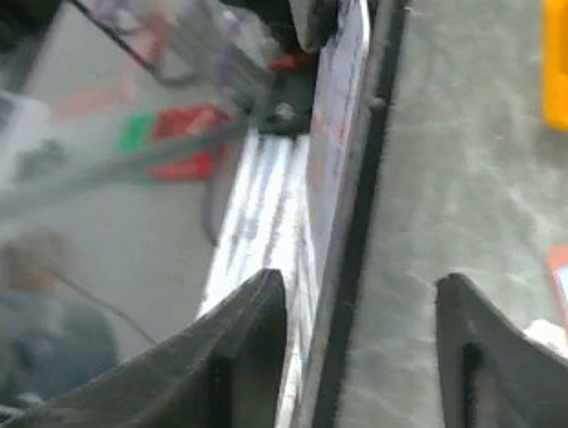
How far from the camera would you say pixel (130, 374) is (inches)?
Approx. 3.9 in.
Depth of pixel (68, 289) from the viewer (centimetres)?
Approx. 61.2 cm.
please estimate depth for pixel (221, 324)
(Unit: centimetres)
Approx. 11.6 cm.
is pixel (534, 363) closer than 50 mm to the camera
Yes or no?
No.
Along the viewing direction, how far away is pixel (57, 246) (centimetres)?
Approx. 65.2 cm.
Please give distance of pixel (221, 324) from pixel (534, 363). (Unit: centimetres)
Approx. 5.0 cm.
